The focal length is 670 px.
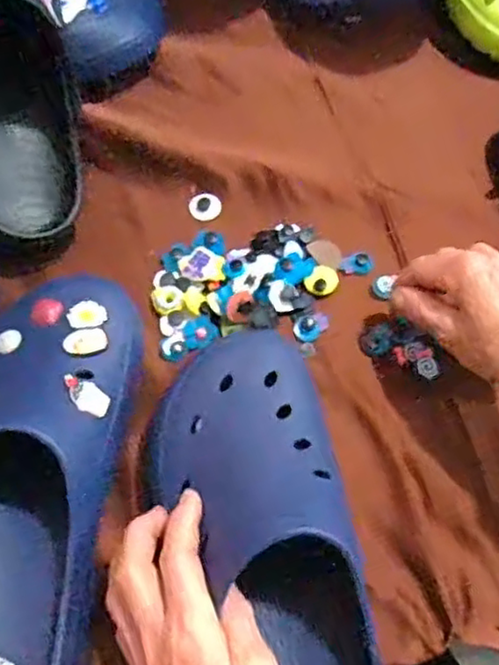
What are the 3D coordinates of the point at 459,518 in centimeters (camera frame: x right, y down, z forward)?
(13.3, 11.8, 41.8)

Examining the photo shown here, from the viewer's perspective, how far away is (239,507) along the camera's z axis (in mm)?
361

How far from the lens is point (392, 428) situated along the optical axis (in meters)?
0.455

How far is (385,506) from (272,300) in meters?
0.166

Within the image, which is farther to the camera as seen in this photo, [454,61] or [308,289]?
[454,61]

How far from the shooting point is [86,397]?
0.391 metres

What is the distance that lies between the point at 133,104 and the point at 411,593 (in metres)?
0.451

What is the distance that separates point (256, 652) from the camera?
12.48 inches

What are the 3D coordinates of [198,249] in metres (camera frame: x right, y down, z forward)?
(-0.038, -0.063, 0.512)

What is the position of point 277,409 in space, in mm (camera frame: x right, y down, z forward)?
(16, 46, 394)

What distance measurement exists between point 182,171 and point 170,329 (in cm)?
14.4

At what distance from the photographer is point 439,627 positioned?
0.391 meters

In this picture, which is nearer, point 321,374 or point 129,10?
point 321,374

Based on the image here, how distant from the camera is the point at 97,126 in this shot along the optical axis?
1.852 feet

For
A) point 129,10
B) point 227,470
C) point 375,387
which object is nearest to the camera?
point 227,470

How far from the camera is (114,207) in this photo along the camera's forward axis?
0.552m

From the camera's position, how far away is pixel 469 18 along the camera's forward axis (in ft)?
1.992

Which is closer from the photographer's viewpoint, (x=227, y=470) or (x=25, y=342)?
(x=227, y=470)

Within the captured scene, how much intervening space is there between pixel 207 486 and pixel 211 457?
1.9cm

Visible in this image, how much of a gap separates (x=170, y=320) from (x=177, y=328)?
1.0cm

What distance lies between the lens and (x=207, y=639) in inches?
12.28

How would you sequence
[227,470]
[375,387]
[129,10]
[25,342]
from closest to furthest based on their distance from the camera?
[227,470] → [25,342] → [375,387] → [129,10]
